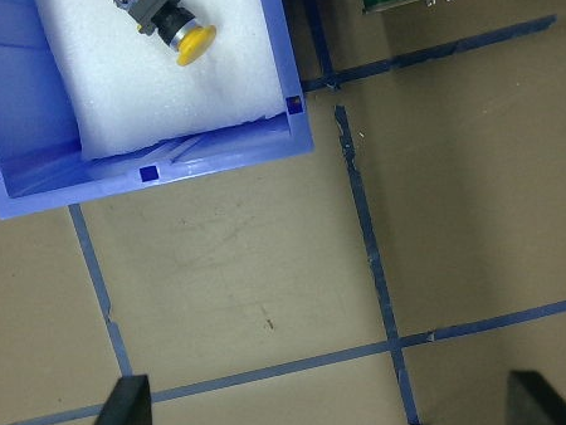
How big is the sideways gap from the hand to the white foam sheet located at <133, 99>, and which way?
It's 12.8cm left.
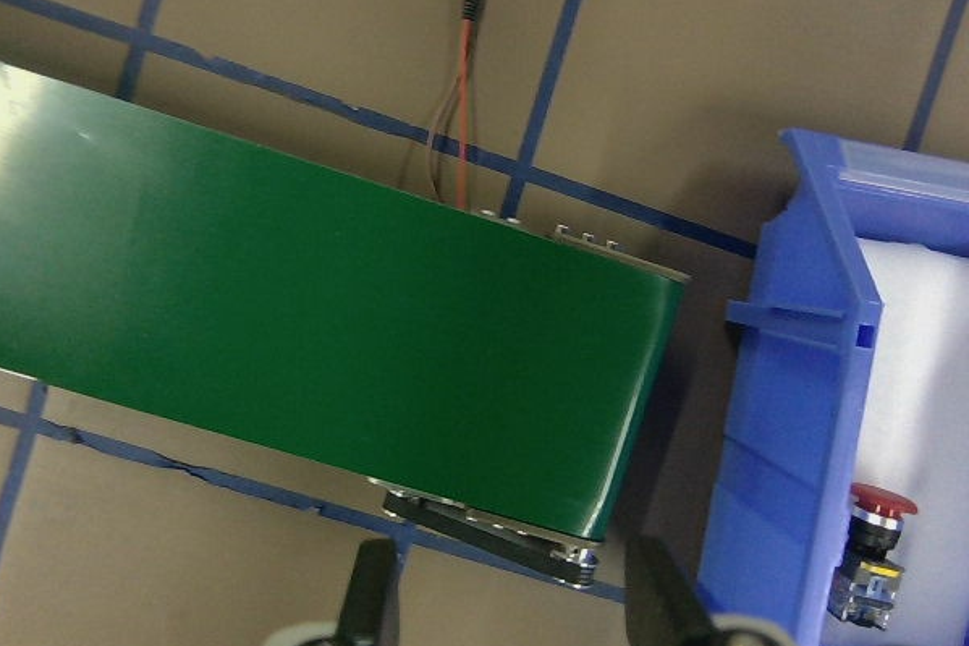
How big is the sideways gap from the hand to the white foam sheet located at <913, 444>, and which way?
It's 27.2cm right.
